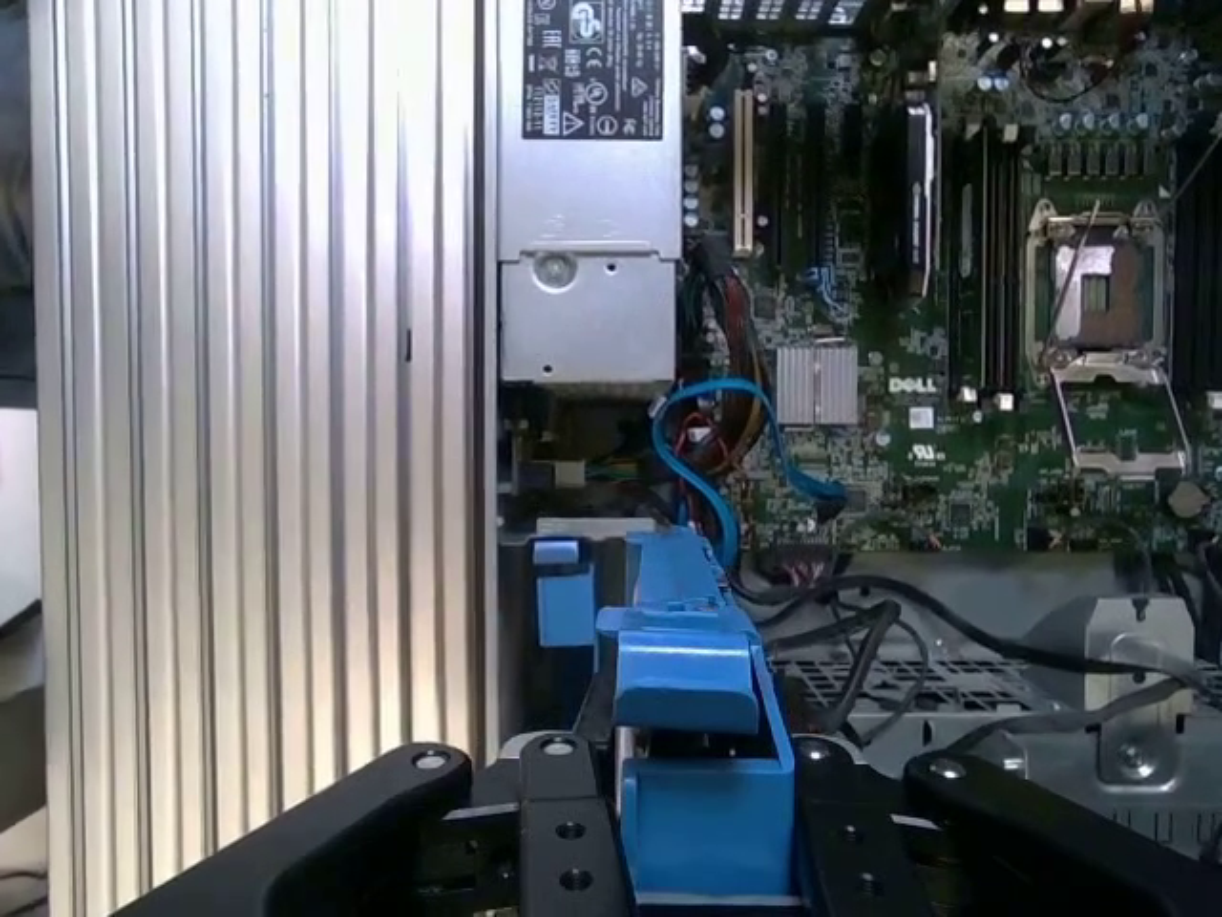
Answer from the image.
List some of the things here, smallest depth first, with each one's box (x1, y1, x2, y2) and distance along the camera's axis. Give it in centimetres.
1. black cable: [945, 678, 1182, 753], 30.1 cm
2. black memory slot: [941, 136, 981, 395], 40.3 cm
3. black cable: [766, 609, 873, 657], 40.4 cm
4. black memory slot: [978, 128, 1022, 394], 40.4 cm
5. black memory slot: [756, 105, 792, 273], 40.7 cm
6. black memory slot: [840, 103, 865, 178], 40.7 cm
7. black memory slot: [802, 103, 831, 267], 41.0 cm
8. black cable: [726, 569, 810, 627], 41.6 cm
9. green motherboard: [703, 34, 1222, 550], 41.8 cm
10. black cable: [804, 573, 1199, 686], 41.8 cm
11. black cable: [1161, 562, 1201, 629], 42.4 cm

